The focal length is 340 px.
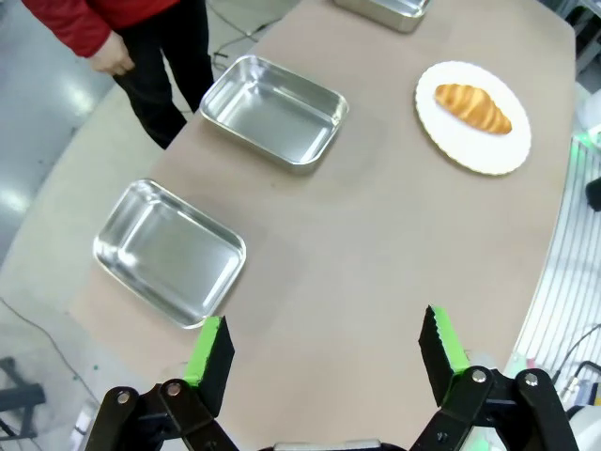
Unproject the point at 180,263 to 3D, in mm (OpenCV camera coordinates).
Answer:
(-158, 43, 430)

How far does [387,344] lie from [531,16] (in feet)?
2.82

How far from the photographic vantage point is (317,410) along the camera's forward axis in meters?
0.40

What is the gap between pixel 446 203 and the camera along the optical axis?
18.41 inches

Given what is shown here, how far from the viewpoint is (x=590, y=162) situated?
0.66m

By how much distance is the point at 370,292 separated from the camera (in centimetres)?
43.5

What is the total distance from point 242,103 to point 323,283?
286 millimetres

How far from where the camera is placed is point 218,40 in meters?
1.63

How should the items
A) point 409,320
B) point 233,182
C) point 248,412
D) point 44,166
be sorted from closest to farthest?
point 248,412
point 409,320
point 233,182
point 44,166

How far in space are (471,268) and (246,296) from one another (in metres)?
0.32

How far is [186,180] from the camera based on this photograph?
462 millimetres

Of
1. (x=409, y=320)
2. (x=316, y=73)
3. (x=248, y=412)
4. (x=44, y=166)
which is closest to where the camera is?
(x=248, y=412)

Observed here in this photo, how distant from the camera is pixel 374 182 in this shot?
0.47m

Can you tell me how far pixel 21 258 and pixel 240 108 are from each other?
1624 mm

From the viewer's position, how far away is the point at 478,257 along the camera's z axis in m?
0.45

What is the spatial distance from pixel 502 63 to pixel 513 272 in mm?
422

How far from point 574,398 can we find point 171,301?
2.808ft

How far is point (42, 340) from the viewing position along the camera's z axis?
123.4cm

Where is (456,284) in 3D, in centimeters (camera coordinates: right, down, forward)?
(21.8, 7.5, 43.9)

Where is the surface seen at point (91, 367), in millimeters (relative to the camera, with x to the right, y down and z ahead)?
(-924, 605, 1221)

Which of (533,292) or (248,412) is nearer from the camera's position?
(248,412)

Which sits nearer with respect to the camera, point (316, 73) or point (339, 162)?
point (339, 162)

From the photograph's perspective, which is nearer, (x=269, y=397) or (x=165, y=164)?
(x=269, y=397)
